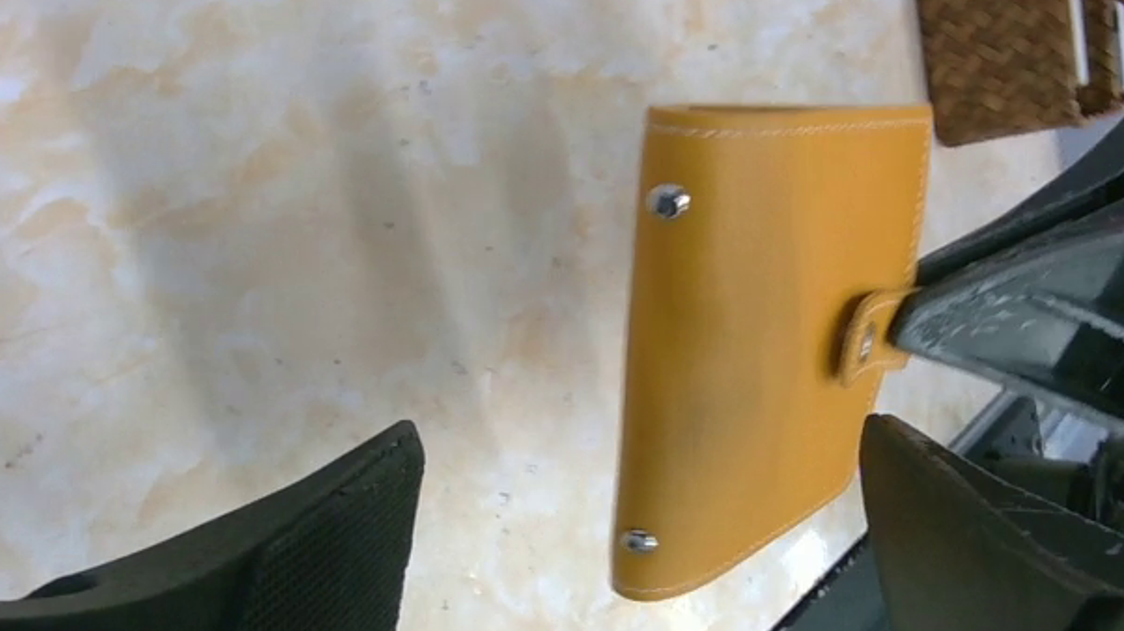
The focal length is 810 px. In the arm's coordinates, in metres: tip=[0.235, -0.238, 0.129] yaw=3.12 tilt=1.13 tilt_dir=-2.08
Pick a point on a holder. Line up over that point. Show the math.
Holder: at (766, 350)
Where the gripper would land: (356, 412)
Error right in the image ≈ 0.030 m
Error up in the image ≈ 0.017 m
Image right, in the arm's axes = (cos(yaw), sin(yaw)) = (cos(3.12), sin(3.12)) = (-1.000, 0.022)
Image up, in the arm's axes = (-sin(yaw), cos(yaw)) = (-0.022, -1.000)
Move = error right × image right + error up × image up = 0.030 × (-1.000, 0.022) + 0.017 × (-0.022, -1.000) = (-0.030, -0.016) m
Goal = tip + move = (0.235, -0.238) + (-0.030, -0.016) = (0.205, -0.254) m
Distance to move = √((-0.030)² + (-0.016)²) = 0.034 m
Lined up already (within 0.02 m)? 0.034 ≥ 0.02, so no
